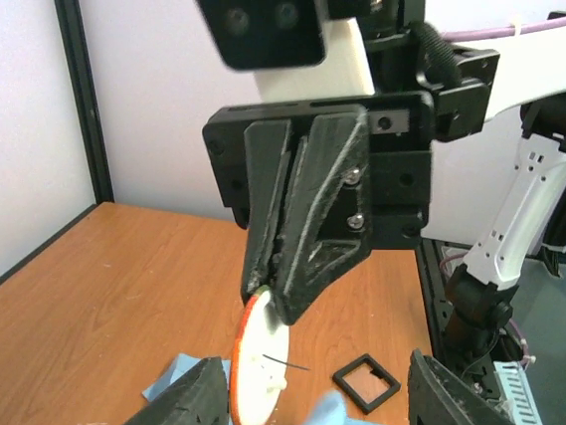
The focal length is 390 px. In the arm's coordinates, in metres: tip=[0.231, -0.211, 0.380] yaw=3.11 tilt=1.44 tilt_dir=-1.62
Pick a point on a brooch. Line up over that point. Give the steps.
Brooch: at (257, 363)
Where the gripper would land: below the picture
Error right in the picture: about -0.016 m
Error up in the picture: about 0.010 m
Picture right, in the arm's axes = (cos(yaw), sin(yaw)) = (cos(3.11), sin(3.11)) = (-1.000, 0.032)
Picture up, in the arm's axes = (-sin(yaw), cos(yaw)) = (-0.032, -1.000)
Move = error right * picture right + error up * picture up = -0.016 * (-1.000, 0.032) + 0.010 * (-0.032, -1.000) = (0.016, -0.011) m
Goal = tip + move = (0.231, -0.211) + (0.016, -0.011) = (0.247, -0.222) m
Length of the move = sqrt(0.016^2 + (-0.011)^2) = 0.019 m
Lined up before the move (within 0.02 m)? 0.019 < 0.02, so yes
